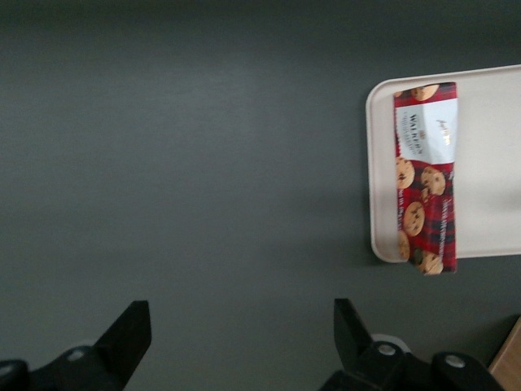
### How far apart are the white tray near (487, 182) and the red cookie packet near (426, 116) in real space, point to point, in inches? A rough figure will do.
7 inches.

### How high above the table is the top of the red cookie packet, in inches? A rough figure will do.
4 inches.

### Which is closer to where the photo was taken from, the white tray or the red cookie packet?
The red cookie packet.

